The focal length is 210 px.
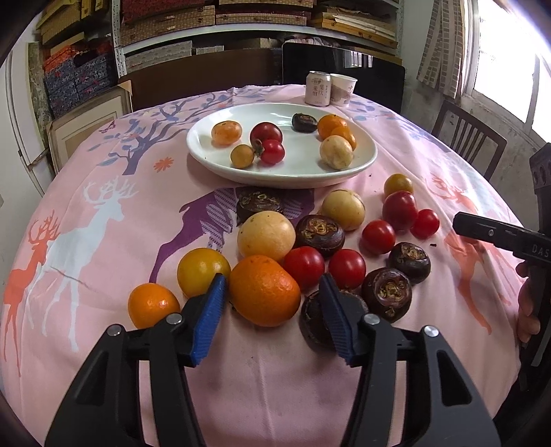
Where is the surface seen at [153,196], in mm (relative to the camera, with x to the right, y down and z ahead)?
(-139, -35, 218)

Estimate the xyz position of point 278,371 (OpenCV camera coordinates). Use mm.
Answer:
(3, 90, 109)

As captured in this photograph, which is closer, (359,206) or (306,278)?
(306,278)

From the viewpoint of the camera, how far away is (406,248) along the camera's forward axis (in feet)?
0.500

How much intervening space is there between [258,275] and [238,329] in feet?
0.155

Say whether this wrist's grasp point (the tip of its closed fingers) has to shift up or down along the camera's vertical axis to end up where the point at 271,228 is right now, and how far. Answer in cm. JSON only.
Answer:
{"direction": "up", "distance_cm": 3.3}

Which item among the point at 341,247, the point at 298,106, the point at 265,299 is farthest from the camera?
the point at 298,106

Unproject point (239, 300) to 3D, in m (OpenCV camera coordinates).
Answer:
(-0.018, 0.041, 0.112)

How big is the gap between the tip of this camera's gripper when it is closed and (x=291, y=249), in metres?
0.030

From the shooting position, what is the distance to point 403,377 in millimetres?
95

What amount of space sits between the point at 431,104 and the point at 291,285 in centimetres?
176.0

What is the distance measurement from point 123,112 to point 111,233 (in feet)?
3.637

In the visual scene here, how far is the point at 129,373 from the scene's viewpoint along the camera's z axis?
0.162 ft

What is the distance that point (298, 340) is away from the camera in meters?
0.124

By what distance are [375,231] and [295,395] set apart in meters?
0.138

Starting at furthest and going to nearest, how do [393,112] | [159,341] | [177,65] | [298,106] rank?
1. [177,65]
2. [393,112]
3. [298,106]
4. [159,341]

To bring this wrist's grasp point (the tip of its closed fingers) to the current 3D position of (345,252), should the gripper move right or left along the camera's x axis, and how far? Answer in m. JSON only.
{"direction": "right", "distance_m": 0.053}

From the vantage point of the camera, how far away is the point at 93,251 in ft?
0.520

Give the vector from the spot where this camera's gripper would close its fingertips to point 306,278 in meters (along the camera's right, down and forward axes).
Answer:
(0.023, 0.000, 0.007)

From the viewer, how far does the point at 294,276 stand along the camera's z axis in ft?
0.455

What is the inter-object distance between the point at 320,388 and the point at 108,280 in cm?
18.7

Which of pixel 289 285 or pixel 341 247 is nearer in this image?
pixel 289 285

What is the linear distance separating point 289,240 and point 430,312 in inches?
5.25

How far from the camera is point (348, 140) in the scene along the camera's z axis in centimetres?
25.1

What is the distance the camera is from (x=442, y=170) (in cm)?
28.6

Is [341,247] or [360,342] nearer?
[360,342]

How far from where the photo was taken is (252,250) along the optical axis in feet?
0.470
